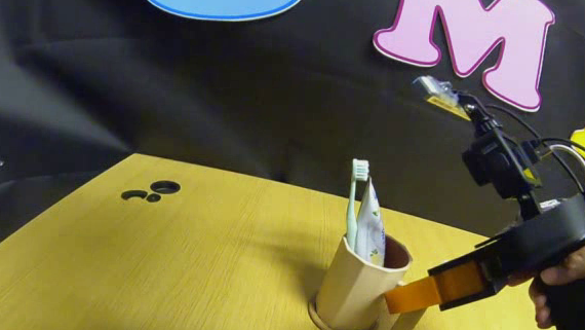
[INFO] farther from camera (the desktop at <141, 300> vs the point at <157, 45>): the point at <157, 45>
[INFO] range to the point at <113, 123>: 60.4 cm
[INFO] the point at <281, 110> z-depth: 59.5 cm
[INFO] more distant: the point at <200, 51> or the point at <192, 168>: the point at <192, 168>
